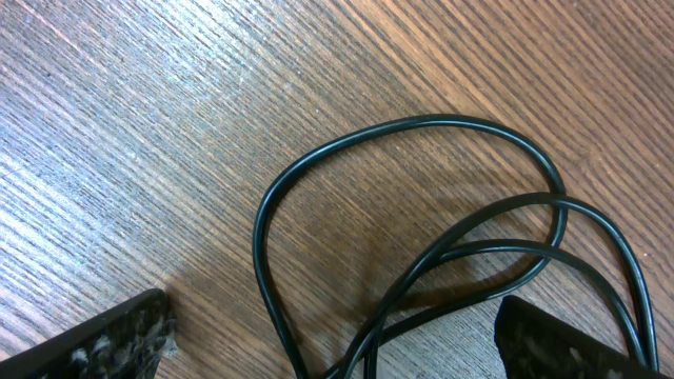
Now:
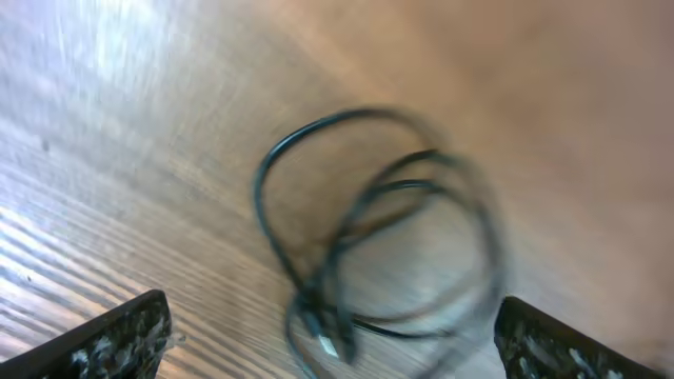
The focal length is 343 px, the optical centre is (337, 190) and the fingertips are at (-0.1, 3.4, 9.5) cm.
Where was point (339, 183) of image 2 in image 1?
[394, 228]
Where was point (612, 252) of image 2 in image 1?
out of view
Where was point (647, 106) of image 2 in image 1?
out of view
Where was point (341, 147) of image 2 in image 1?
[402, 173]
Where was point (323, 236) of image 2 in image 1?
[357, 305]
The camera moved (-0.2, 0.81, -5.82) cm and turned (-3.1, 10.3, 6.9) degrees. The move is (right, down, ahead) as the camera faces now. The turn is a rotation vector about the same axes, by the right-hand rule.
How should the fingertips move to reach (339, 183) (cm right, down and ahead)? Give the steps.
Same point in image 1: (394, 228)
Lens distortion: small
Without the rotation = (394, 228) rotated by (3.1, -10.3, -6.9) degrees = (335, 206)
Shift in y = 206 - 183 = 23 px
Pixels from centre = 206 - 190 = 16 px
Depth = (focal length × move down - pixels from centre × move ahead) / shift = (343 × 0.81 - 16 × (-5.82)) / 23 = (277.83 - (-93.12)) / 23 = 370.95 / 23 = 16.1 cm
Right of the camera = (x - centre x) × depth / focal length = (339 - 337) × 16.1 / 343 = 0.1 cm
Down from the camera = (y - centre y) × depth / focal length = (183 - 190) × 16.1 / 343 = -0.3 cm
Offset = (right, down, depth) - fingertips = (0.1, -0.3, 16.1) - (-0.1, 3.4, 9.5) = (0.2, -3.7, 6.6) cm
Would the fingertips close on that exact spot? no
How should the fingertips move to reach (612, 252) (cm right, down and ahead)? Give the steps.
Same point in image 1: out of view, so can't triangulate
Depth ≈ 21.4 cm
Right of the camera ≈ 17.4 cm
Down from the camera ≈ 3.9 cm
Offset = (right, down, depth) - fingertips = (17.4, 3.9, 21.4) - (-0.1, 3.4, 9.5) = (17.5, 0.5, 11.9) cm
Would the fingertips close on that exact spot? no
